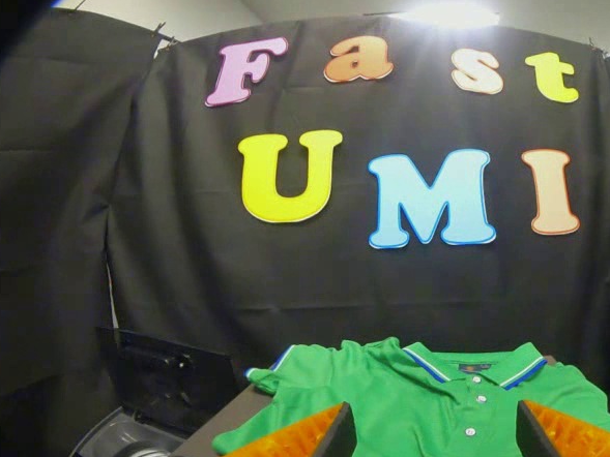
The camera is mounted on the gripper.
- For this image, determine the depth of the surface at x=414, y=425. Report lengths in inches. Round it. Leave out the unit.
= 9
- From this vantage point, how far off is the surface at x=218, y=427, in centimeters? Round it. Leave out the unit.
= 27
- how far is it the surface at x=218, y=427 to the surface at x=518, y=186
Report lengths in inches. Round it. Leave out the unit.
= 37
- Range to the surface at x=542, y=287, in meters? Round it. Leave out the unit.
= 0.75
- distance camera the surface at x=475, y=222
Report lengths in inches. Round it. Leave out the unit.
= 33
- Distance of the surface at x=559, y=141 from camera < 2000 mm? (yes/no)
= Yes
